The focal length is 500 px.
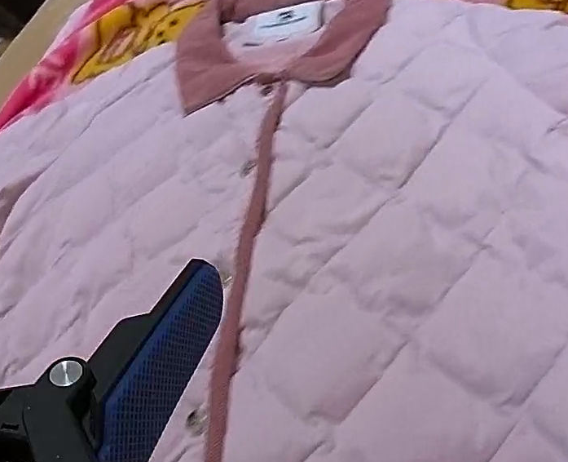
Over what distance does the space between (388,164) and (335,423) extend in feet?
0.591

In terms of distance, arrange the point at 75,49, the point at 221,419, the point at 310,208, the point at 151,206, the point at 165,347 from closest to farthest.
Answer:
the point at 165,347, the point at 221,419, the point at 310,208, the point at 151,206, the point at 75,49

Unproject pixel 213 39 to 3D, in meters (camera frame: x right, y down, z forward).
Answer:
(-0.081, -0.195, 0.499)

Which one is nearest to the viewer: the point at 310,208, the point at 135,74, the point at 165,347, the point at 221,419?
the point at 165,347

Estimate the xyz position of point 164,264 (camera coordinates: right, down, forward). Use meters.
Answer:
(-0.088, 0.026, 0.361)

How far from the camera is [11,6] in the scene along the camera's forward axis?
149.7 centimetres

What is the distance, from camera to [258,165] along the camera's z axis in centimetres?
39.0

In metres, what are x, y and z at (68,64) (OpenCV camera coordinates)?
(-0.334, -0.220, 0.669)

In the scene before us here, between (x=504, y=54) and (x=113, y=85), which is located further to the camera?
(x=113, y=85)

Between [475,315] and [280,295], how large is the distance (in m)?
0.117

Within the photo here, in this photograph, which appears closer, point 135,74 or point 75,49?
point 135,74

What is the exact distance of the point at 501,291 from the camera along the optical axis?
24.9 cm

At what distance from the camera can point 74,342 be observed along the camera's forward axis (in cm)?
34.1

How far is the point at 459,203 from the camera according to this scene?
0.295 meters

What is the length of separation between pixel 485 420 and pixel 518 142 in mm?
181

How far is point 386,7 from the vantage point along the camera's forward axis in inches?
17.51

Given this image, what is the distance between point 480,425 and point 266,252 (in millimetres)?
175

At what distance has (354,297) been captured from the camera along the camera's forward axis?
287 mm

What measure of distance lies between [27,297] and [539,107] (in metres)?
0.430

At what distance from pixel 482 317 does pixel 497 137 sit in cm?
13.1

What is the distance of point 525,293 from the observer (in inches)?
9.55

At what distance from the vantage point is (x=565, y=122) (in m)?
0.284

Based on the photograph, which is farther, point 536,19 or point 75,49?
point 75,49
